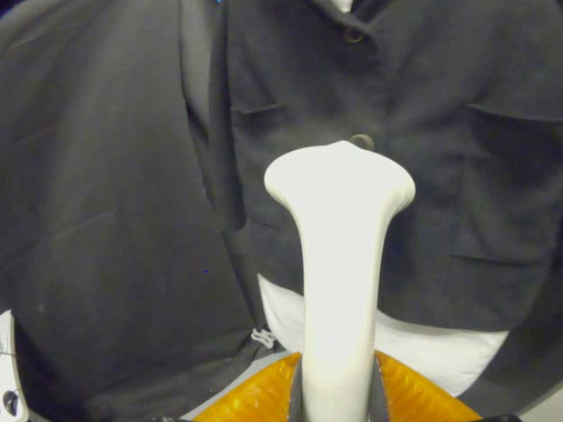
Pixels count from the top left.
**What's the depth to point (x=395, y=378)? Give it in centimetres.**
9.6 centimetres

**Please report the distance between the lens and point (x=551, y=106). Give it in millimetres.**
105 millimetres

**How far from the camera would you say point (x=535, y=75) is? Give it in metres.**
0.105 metres

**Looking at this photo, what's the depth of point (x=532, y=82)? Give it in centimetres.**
10.8 centimetres

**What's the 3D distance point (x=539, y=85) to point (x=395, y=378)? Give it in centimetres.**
20.3 centimetres

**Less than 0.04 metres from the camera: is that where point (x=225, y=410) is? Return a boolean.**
false

